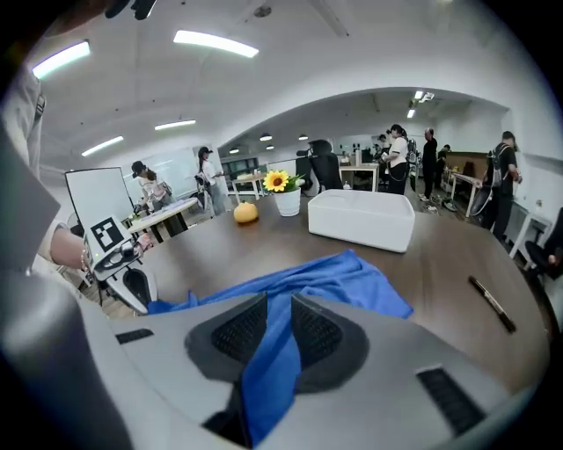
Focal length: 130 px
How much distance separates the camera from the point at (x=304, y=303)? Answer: 0.086 meters
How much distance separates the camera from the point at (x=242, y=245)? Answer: 0.381 meters
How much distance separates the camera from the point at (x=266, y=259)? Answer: 0.309 meters
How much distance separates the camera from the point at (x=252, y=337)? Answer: 0.081 meters
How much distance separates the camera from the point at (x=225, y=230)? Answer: 0.496 meters
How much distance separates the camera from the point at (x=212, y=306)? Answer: 0.072 meters
